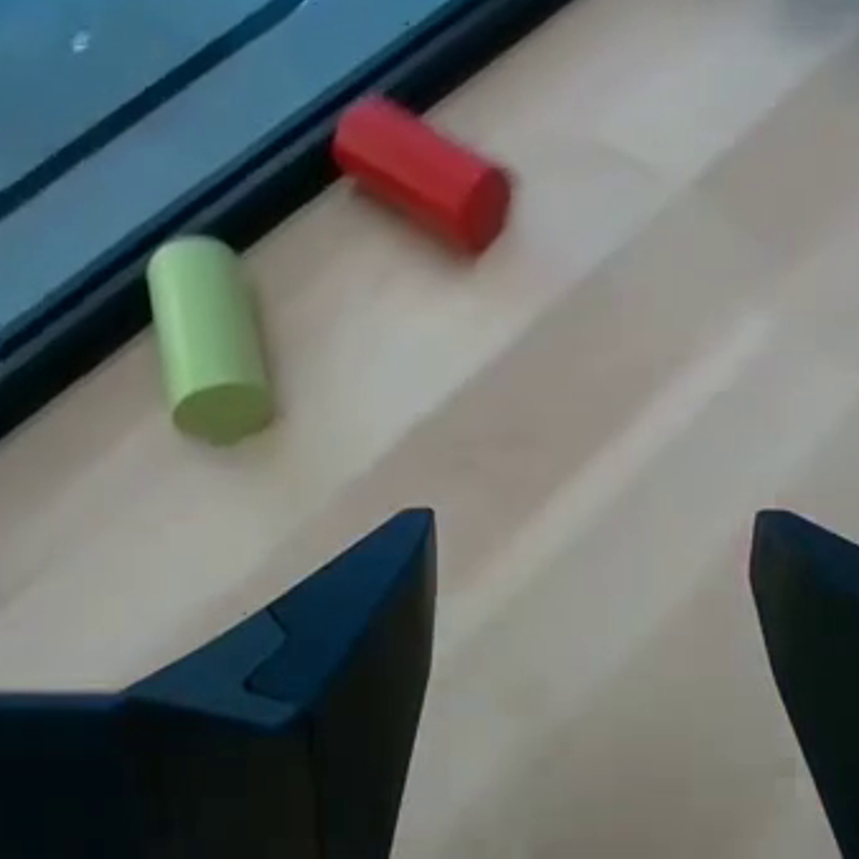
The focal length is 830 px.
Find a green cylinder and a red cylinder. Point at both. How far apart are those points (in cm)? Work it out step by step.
Green cylinder: pixel (209, 339), depth ≈ 24.6 cm
Red cylinder: pixel (423, 174), depth ≈ 26.9 cm
Difference across the image ≈ 8.3 cm
Depth difference = 26.9 - 24.6 = 2.3 cm
Distance = √(difference across the image² + depth difference²) = √(8.3² + 2.3²) = 8.6 cm
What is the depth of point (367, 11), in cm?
152.8
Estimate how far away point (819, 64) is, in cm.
30.7
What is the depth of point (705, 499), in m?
0.233
